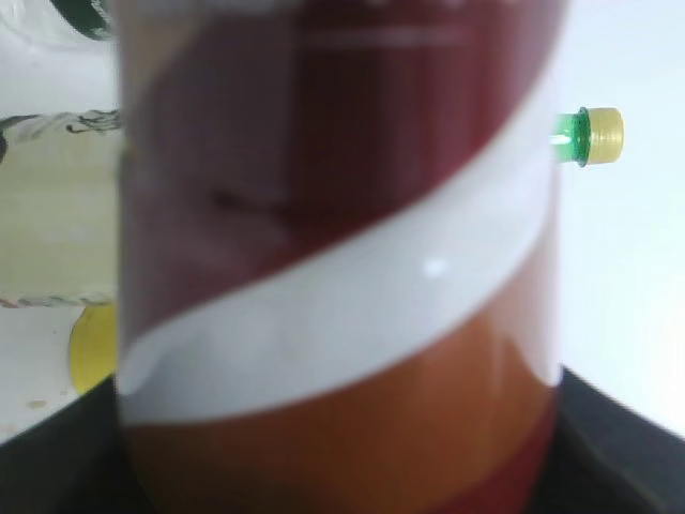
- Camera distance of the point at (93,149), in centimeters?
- 9.1 cm
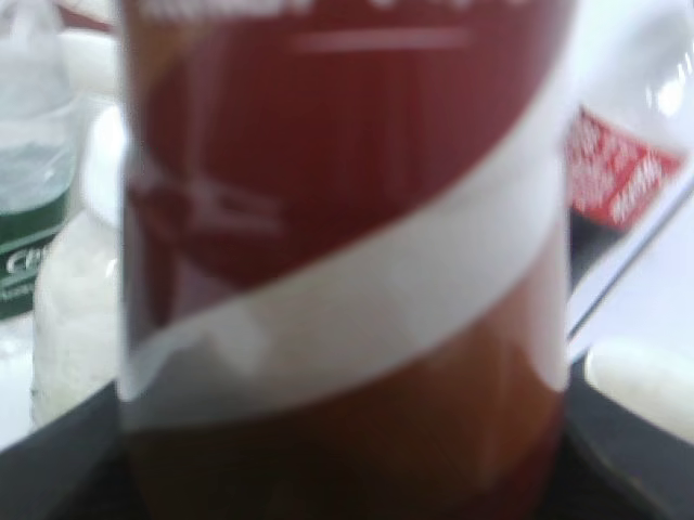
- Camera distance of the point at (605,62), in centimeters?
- 27.4 cm
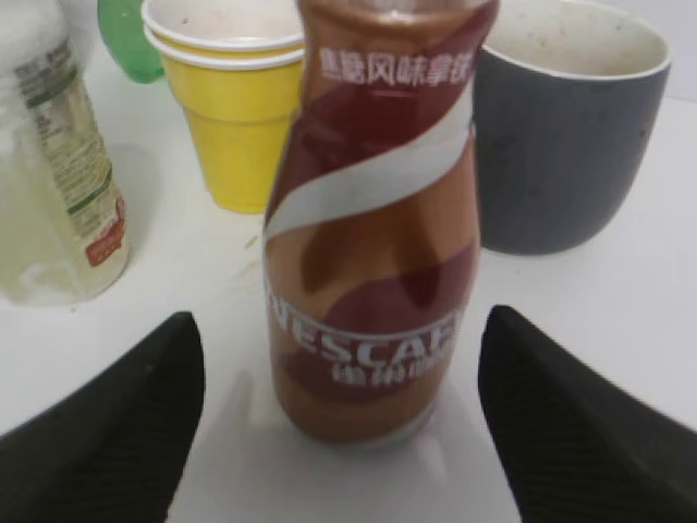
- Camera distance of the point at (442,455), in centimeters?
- 16.4 cm
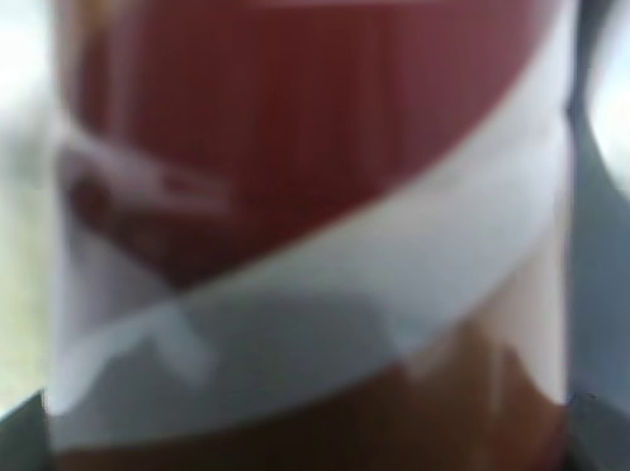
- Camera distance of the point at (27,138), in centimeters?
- 12.2 cm
